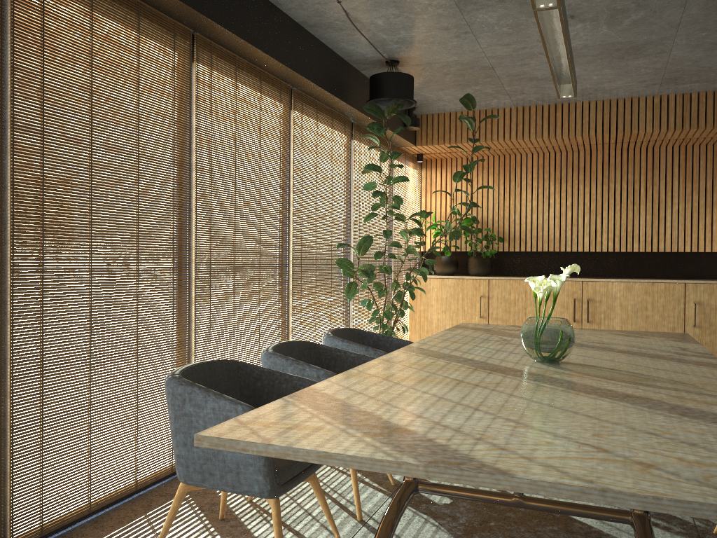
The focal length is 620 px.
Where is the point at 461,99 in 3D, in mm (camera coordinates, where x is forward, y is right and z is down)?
(6655, 1099, -1812)

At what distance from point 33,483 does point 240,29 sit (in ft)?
10.5

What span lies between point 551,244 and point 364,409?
287 inches

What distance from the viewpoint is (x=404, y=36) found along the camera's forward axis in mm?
5578

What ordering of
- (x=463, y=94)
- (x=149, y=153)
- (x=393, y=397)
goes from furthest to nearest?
1. (x=463, y=94)
2. (x=149, y=153)
3. (x=393, y=397)

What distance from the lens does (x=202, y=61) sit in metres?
4.44

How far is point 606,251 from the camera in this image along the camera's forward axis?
891 centimetres

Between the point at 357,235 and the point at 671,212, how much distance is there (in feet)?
15.0

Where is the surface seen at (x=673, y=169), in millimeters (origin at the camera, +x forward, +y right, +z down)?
(8422, 4269, -1353)

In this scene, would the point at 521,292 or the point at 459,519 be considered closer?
the point at 459,519

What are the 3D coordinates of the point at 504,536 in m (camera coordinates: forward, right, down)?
(3.35, 0.79, 1.44)

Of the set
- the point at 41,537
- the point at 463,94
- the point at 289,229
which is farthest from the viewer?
the point at 463,94

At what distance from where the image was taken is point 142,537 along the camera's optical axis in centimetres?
330

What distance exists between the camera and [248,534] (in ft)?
11.0

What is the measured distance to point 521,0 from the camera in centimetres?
478

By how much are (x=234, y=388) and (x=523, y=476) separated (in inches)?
83.0

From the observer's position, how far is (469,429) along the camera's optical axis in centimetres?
204

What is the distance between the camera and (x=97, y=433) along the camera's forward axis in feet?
11.7

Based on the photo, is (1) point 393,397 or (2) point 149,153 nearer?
(1) point 393,397

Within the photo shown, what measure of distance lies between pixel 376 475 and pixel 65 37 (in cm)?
330

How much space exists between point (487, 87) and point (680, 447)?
594cm

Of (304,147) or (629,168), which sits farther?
(629,168)

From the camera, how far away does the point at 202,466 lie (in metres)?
2.87
